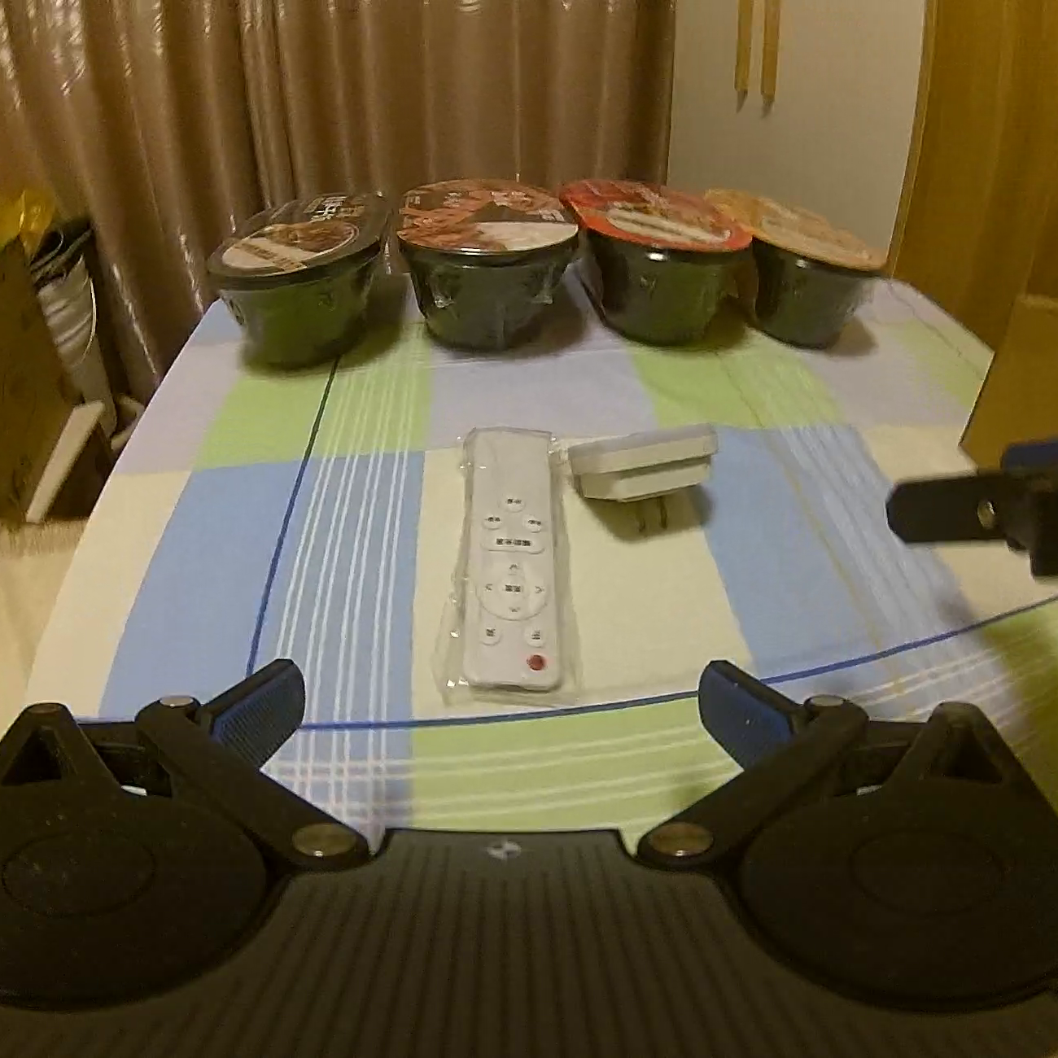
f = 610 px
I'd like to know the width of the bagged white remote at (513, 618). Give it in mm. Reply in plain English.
About 39 mm, judging by the image.
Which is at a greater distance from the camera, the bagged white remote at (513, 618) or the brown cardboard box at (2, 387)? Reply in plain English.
the brown cardboard box
